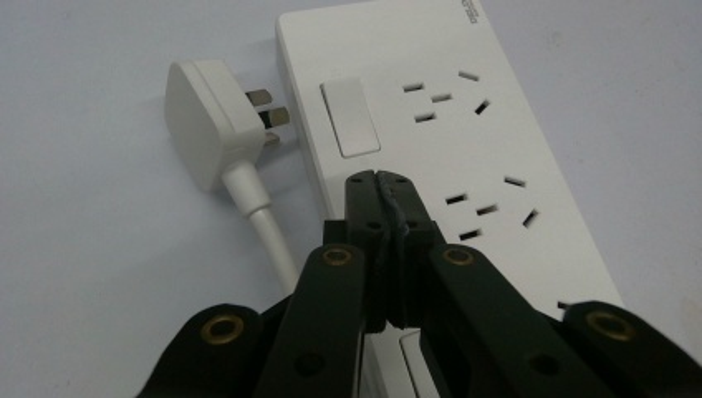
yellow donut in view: No.
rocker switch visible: Yes.
